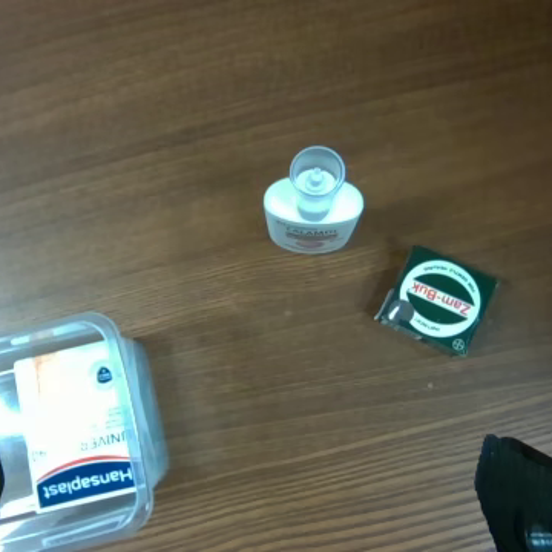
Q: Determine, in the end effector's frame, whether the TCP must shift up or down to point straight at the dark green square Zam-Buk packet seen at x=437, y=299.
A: down
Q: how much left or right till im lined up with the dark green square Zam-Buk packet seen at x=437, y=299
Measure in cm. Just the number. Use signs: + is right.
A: 13.3
